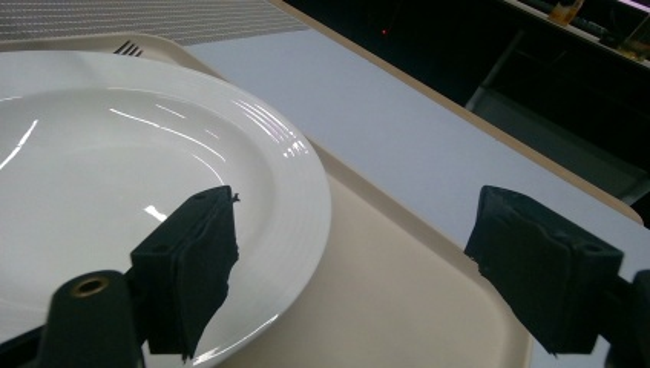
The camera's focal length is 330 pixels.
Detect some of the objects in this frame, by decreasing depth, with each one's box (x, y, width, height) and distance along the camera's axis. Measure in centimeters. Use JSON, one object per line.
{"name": "fork", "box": [113, 40, 30, 17], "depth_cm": 27.4}
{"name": "white plate", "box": [0, 51, 331, 314], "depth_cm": 20.0}
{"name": "beige tray", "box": [11, 34, 521, 334], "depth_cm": 19.5}

